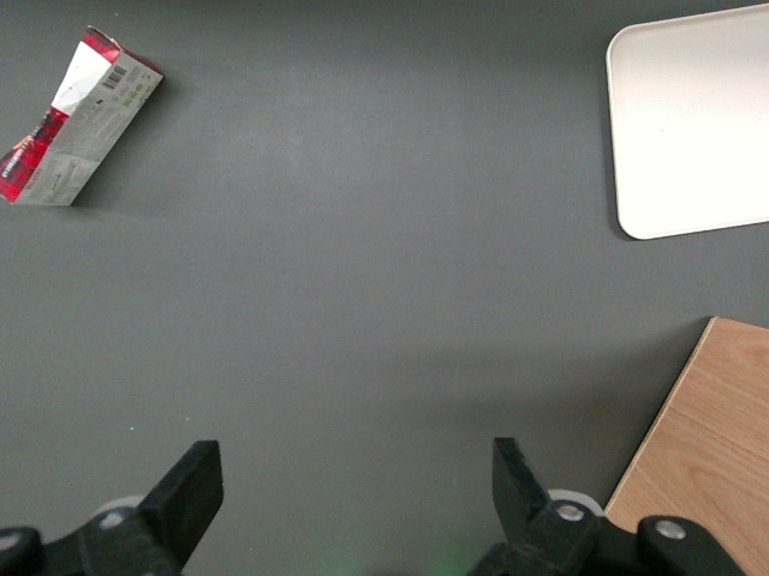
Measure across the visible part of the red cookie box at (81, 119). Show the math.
Real size ~ 21.3 cm
Edge pixels: (25, 204), (127, 50)
Apparent size = sqrt((127 - 25)**2 + (204 - 50)**2) = 185 px
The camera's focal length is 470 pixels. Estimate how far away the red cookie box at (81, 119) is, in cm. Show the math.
Distance from the camera = focal length * real size / apparent size = 470 * 21.3 / 185 = 54.1 cm
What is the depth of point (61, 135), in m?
0.510
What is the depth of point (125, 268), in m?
0.624
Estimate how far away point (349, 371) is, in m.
0.644
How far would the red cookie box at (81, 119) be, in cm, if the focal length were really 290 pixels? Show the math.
Distance from the camera = focal length * real size / apparent size = 290 * 21.3 / 185 = 33.4 cm
